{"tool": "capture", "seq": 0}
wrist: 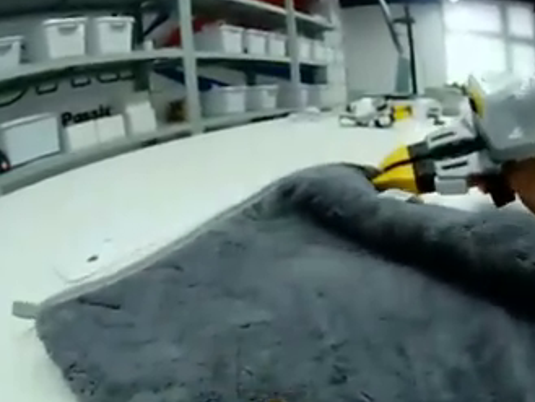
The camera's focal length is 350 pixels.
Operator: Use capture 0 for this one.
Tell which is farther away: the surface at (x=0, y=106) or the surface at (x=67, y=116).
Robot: the surface at (x=67, y=116)
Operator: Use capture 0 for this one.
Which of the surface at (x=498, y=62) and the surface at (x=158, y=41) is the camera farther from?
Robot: the surface at (x=498, y=62)
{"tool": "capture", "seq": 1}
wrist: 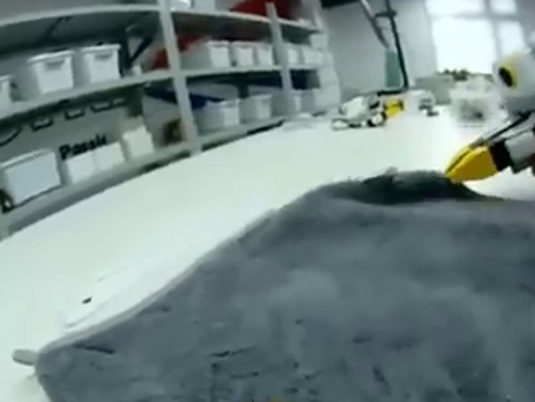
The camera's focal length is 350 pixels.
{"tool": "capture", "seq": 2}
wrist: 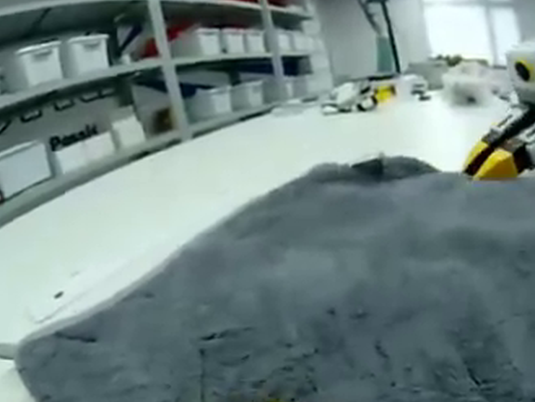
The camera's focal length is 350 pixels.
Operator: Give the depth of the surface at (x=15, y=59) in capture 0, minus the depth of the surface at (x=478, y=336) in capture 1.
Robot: 1.34 m
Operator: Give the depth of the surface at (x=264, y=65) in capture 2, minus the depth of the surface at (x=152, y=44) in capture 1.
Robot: 1.19 m
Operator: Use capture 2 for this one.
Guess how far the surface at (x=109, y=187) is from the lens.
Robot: ~0.66 m
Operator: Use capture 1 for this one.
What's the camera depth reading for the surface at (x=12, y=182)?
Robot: ~1.61 m
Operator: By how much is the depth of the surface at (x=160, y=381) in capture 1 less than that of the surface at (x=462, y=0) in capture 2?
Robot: 4.33 m
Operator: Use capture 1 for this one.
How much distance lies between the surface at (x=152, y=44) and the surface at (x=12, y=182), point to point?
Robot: ~1.78 m
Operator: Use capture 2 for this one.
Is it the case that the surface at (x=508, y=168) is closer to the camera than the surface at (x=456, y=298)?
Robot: no
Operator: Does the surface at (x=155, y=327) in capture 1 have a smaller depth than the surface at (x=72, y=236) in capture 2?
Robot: yes
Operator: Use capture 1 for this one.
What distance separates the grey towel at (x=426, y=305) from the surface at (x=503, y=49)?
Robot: ~6.39 m
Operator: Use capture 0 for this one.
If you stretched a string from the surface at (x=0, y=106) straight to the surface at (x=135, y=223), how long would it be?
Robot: ~2.33 m
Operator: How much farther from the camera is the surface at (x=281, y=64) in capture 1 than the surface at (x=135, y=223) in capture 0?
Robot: 3.27 m
